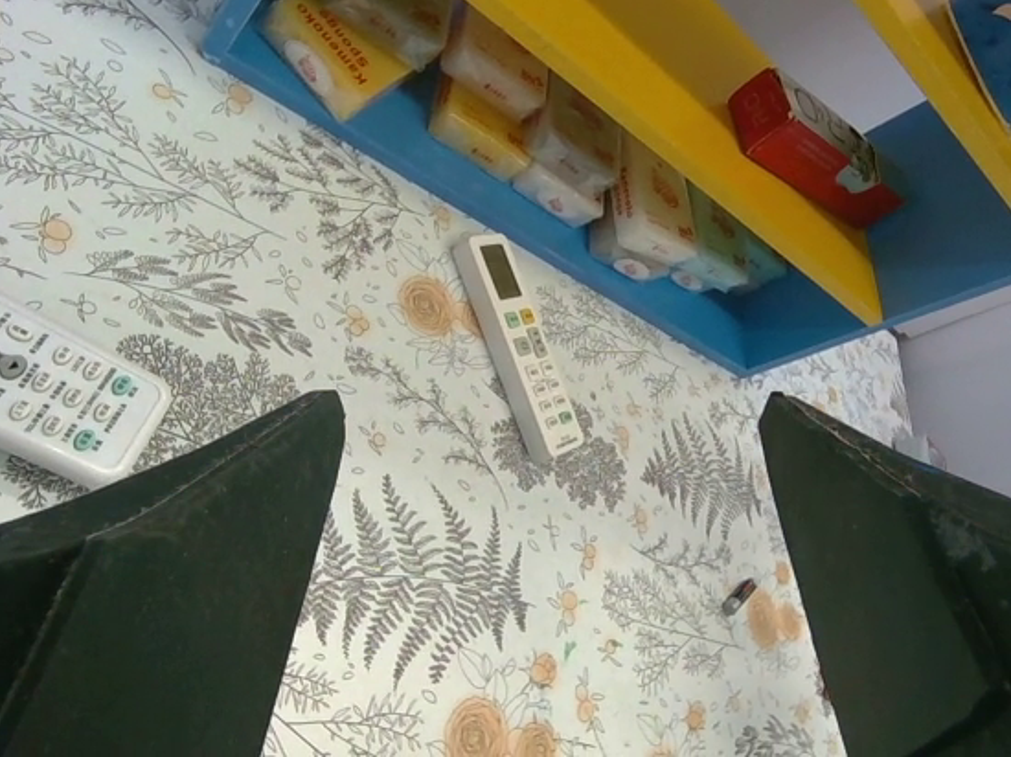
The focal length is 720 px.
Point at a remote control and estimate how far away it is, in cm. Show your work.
Position in the image: (72, 408)
Opposite edges: (18, 456), (81, 338)
Span in pixels = √((81 - 18)² + (456 - 338)²) = 134 px
True span ≈ 4.8 cm
Depth = focal length × true span / span in pixels = 720 × 4.8 / 134 = 25.8 cm
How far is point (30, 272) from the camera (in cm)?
29.5
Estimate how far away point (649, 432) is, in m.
0.55
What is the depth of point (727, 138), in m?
0.48
